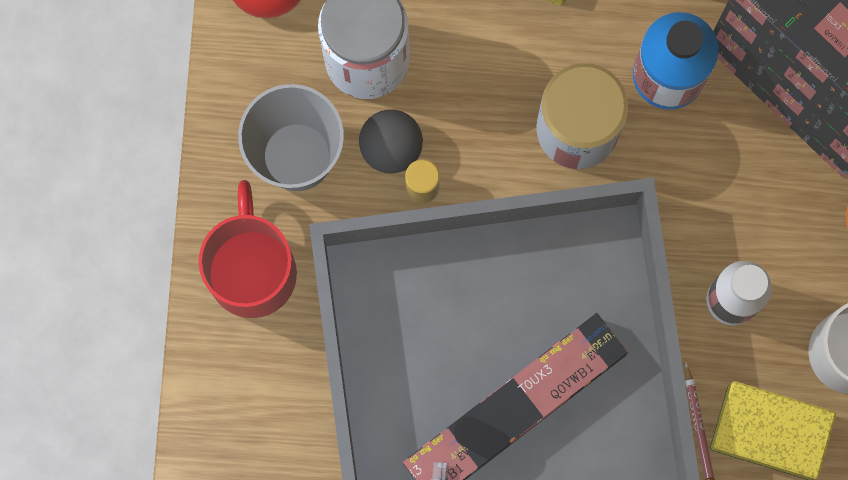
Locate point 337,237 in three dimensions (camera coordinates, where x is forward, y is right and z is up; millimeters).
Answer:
(2123, -75, 2)

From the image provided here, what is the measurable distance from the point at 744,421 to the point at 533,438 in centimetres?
18.5

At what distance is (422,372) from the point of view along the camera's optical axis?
2149 mm

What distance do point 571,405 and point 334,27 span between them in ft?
1.301

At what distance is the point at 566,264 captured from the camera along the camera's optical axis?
85.15 inches

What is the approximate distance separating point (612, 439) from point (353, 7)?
0.444 m

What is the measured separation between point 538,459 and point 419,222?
9.27 inches

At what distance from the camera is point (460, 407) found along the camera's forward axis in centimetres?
214.5

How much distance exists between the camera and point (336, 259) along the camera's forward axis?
2.164m

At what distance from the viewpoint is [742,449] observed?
210.7 cm

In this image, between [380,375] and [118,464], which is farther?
[118,464]

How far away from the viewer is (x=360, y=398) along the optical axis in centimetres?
214.6

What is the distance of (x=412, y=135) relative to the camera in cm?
213.3

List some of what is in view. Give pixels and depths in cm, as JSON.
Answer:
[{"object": "ball", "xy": [390, 141], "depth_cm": 212.5}, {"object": "sponge", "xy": [773, 431], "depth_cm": 211.0}]

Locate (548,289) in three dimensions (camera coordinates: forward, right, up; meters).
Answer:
(2.160, 0.110, -0.044)

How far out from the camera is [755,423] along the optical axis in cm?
211.1
